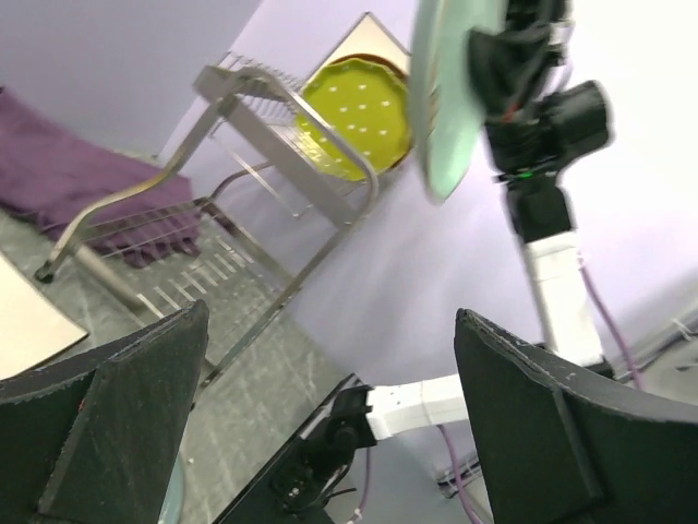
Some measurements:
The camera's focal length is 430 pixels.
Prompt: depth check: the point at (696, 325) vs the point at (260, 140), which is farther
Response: the point at (696, 325)

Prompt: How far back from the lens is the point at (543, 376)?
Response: 86 mm

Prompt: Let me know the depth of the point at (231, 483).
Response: 558 mm

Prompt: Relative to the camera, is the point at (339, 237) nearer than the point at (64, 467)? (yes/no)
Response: no

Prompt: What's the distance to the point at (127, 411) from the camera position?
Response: 96 mm

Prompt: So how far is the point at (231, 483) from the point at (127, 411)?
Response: 536 mm

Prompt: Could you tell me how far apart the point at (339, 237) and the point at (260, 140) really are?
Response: 139 mm

